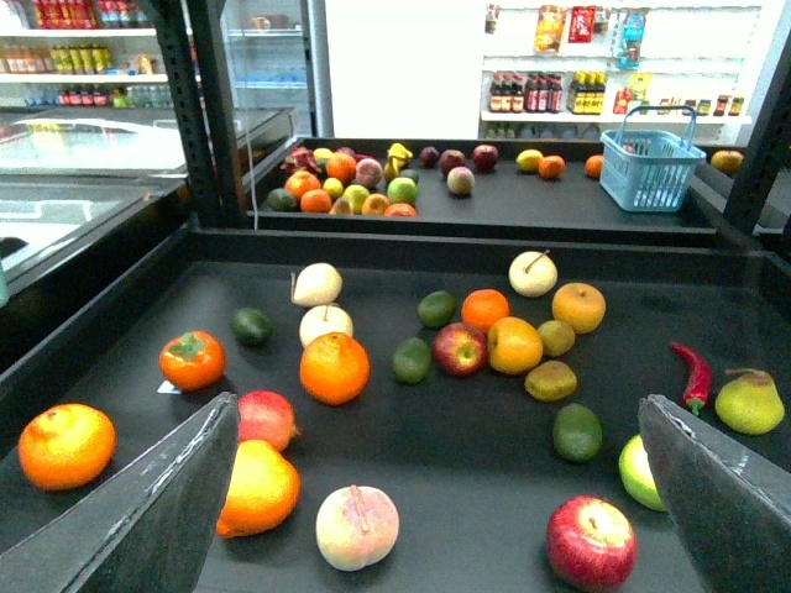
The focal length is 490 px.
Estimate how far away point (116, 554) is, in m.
0.064
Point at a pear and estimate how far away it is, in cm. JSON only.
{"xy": [749, 400], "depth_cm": 62.3}
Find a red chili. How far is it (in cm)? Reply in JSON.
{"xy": [692, 372], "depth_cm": 71.4}
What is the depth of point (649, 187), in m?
1.269
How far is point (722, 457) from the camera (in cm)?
7.9
